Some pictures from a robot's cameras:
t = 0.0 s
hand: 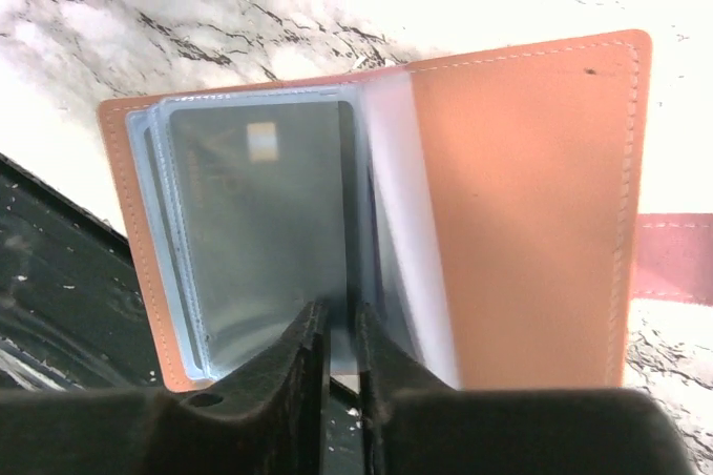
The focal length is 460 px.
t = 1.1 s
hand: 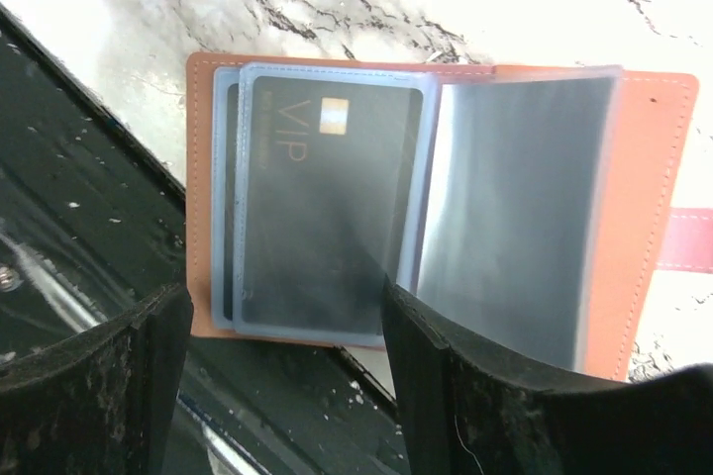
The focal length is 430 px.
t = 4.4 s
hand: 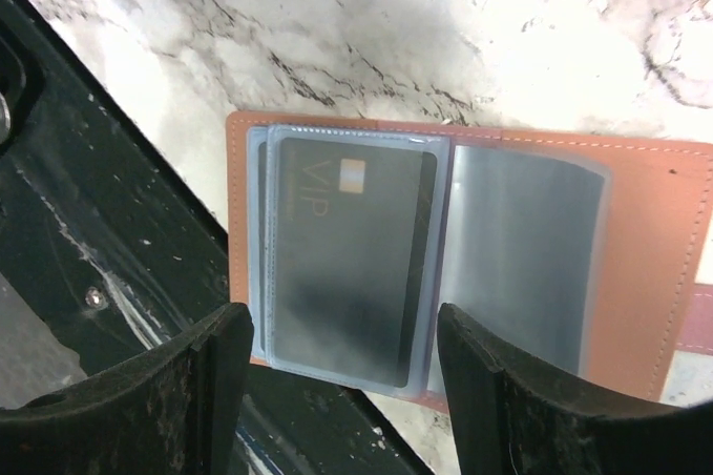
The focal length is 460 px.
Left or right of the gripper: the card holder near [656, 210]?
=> Right, as far as I can tell.
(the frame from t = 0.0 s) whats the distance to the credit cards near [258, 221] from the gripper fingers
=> My estimate: 41 millimeters.
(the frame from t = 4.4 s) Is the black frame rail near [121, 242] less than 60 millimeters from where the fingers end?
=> no
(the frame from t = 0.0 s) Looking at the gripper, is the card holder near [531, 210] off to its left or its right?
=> Right, that's it.
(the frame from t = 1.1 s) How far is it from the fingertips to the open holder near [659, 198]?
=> 128 millimeters from the fingertips.
